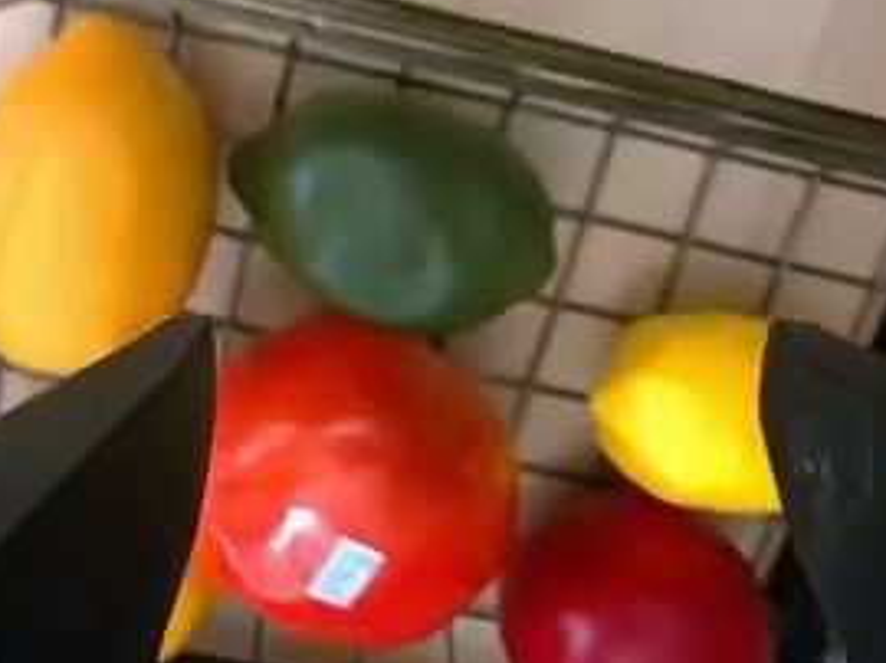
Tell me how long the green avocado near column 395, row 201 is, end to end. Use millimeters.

About 75 millimeters

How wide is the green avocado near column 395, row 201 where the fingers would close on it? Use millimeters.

About 48 millimeters

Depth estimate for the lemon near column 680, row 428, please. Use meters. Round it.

About 0.25 meters

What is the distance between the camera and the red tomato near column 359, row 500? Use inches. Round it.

About 9 inches

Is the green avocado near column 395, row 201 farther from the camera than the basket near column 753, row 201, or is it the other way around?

The basket

